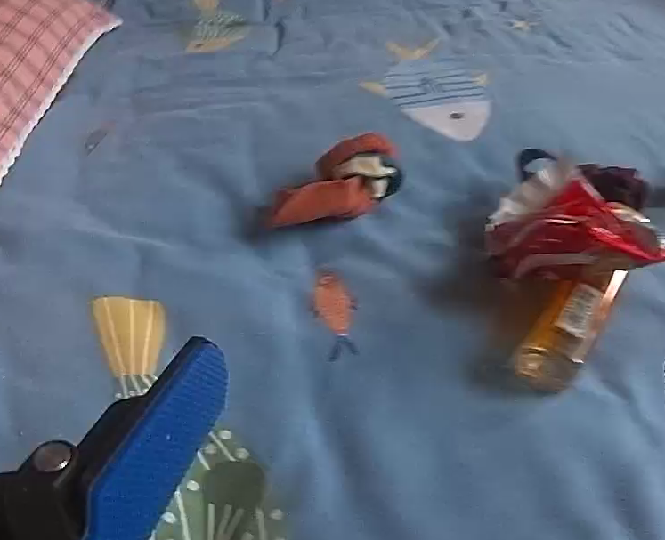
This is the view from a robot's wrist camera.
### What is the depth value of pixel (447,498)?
8.3 in

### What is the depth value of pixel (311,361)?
10.4 in

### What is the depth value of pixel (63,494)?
2.8 in

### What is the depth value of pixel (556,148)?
15.0 in

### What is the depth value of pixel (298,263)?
12.4 in

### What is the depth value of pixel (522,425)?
9.0 in

